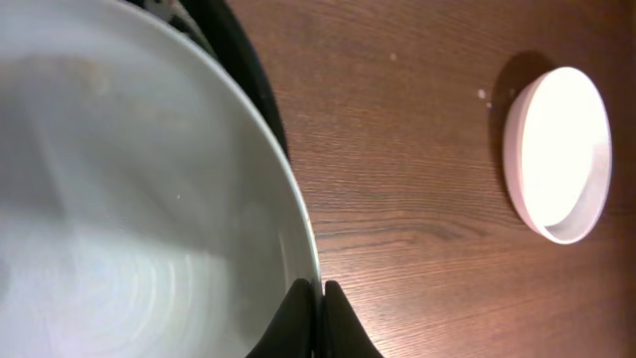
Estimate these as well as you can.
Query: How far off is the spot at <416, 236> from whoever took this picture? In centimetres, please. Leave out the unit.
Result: 26.7
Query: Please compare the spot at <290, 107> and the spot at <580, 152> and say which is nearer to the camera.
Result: spot at <290, 107>
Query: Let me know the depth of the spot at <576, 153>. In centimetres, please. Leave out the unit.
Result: 38.4
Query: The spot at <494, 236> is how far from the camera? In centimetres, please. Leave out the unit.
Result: 31.6
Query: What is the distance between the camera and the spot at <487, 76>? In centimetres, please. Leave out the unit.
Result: 31.9
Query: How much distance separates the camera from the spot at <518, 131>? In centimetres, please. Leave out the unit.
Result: 31.0
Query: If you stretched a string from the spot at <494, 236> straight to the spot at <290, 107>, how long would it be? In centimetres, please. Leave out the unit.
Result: 24.1
